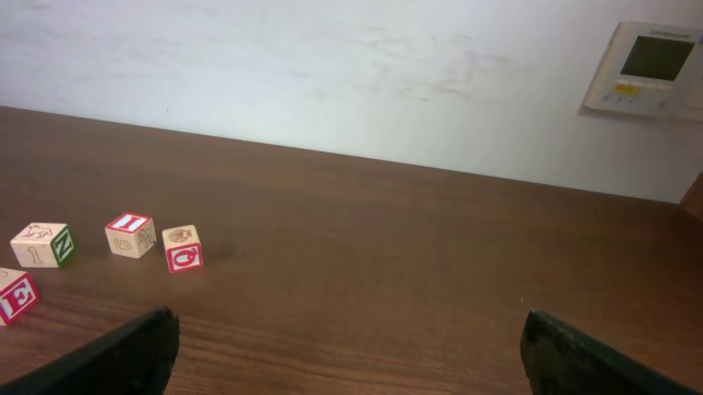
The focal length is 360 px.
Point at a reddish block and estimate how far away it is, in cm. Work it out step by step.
Position in the image: (182, 247)
Endpoints: (178, 227), (187, 268)
Size in the image = √((187 − 178)² + (268 − 227)²) = 42 px
True size ≈ 4.0 cm
Depth = focal length × true size / size in the image = 360 × 4.0 / 42 = 34.3 cm
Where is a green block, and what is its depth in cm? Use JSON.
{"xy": [45, 244], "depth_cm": 30.7}
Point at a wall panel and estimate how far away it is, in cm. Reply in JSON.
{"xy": [648, 67], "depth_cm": 51.8}
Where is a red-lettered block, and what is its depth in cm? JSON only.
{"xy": [17, 296], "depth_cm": 27.0}
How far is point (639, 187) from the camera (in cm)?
62.0
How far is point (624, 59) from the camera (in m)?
0.515
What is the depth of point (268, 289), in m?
0.334
